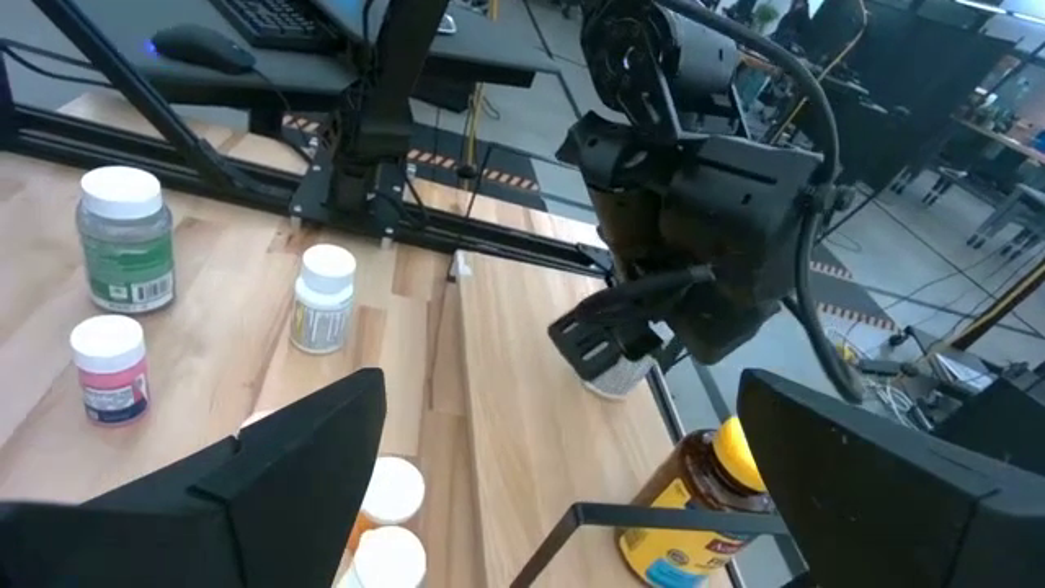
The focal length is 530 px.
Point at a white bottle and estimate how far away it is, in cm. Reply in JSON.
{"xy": [324, 286], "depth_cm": 45.1}
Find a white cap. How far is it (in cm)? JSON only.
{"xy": [106, 337], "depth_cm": 34.7}
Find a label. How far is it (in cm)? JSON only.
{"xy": [128, 267], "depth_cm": 42.2}
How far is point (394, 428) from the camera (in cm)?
46.2
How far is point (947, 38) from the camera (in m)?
3.414
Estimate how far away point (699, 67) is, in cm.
28.8
